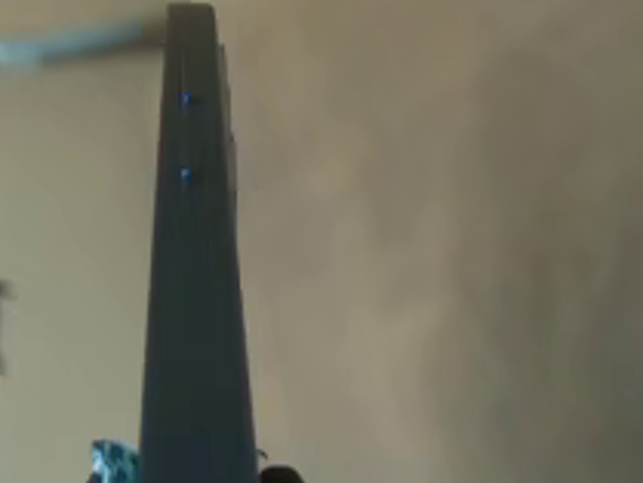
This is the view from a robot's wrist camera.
Pixel (503,404) is further than pixel (192,293) by how much?
a: 15.4 inches
b: 50.7 inches
c: 91.8 inches
d: 27.9 inches
=> a
Pixel (336,324) is further than pixel (598,263) by how much?
a: 17.3 inches
b: 63.1 inches
c: 9.1 inches
d: 33.1 inches
=> c
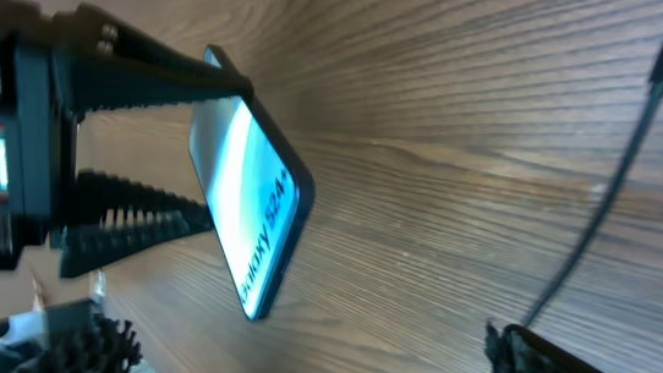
Pixel (454,78) is further than pixel (623,197) by how much?
a: 14.7 inches
b: 2.1 inches
c: 7.7 inches
d: 4.1 inches
=> b
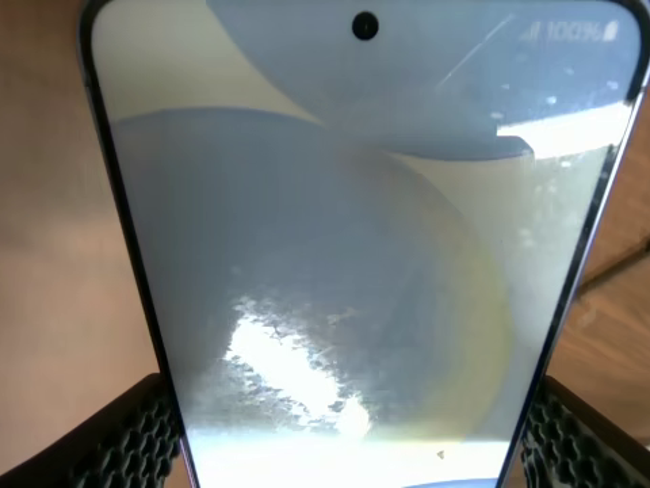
Pixel (81,136) is further than pixel (424,255) by how much?
a: 1.2 inches
b: 4.3 inches
c: 2.3 inches
=> c
